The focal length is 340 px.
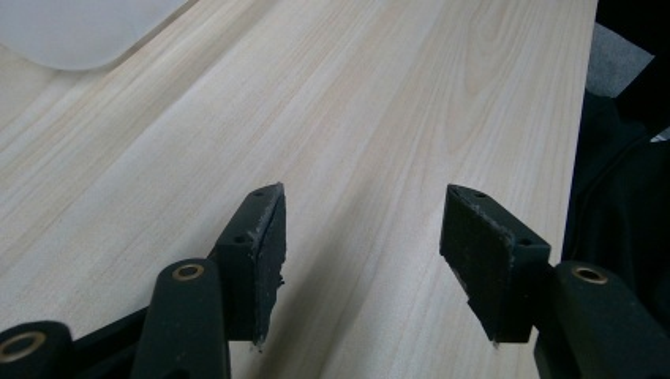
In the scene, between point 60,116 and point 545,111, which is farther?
point 545,111

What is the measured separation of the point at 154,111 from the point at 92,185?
0.125 feet

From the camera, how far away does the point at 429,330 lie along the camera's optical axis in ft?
0.439

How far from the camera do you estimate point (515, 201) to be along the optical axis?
0.169m

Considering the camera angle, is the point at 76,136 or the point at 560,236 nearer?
the point at 76,136

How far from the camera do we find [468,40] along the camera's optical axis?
21.0cm

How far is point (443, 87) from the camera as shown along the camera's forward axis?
0.188 meters

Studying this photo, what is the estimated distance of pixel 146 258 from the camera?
12.0 centimetres

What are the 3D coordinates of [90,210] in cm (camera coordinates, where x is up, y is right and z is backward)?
(-0.8, -8.8, -12.2)

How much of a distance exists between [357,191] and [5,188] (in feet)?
0.421

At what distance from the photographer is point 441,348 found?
13.2cm

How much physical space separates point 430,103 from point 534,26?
12.1 cm

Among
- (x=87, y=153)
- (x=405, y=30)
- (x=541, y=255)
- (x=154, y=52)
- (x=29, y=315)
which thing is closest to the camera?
(x=541, y=255)

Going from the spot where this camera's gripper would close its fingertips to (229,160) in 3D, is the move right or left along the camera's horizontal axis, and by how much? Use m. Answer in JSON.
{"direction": "left", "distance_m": 0.053}

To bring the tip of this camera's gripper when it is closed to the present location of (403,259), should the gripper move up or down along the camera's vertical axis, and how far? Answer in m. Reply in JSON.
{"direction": "down", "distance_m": 0.022}

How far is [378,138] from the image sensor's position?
16.4cm

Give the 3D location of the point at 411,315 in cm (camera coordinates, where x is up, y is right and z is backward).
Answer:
(-4.9, 3.0, -13.5)

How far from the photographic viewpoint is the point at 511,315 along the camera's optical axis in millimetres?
66

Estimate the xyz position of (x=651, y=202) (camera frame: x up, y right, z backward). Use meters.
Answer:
(-0.009, 0.219, -0.236)

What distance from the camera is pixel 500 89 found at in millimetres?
199

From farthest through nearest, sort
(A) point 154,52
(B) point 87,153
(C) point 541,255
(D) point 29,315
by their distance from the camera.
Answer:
1. (A) point 154,52
2. (B) point 87,153
3. (D) point 29,315
4. (C) point 541,255

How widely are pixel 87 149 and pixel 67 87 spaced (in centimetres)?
3.0

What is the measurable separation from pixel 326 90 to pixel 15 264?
0.136 m

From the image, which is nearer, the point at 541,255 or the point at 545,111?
the point at 541,255

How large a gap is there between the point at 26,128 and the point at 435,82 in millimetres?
185

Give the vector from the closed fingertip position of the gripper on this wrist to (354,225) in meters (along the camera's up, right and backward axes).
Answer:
(-0.007, -0.001, -0.031)

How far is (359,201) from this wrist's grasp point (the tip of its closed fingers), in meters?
0.036
